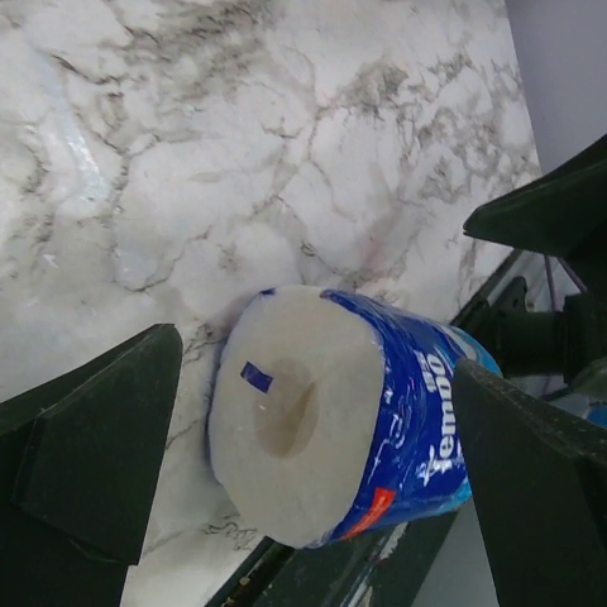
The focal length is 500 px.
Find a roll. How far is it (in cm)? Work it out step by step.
Location: (333, 435)
Edges: (317, 545), (374, 302)
Apparent size = sqrt((374 - 317)**2 + (545 - 302)**2) = 250 px
Actual size ~ 9.8 cm
Distance from the camera = focal length * actual size / apparent size = 500 * 9.8 / 250 = 19.6 cm
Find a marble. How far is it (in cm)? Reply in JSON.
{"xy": [142, 163], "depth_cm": 22.4}
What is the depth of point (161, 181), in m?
0.231
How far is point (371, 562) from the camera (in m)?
0.331
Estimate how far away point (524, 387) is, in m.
0.552
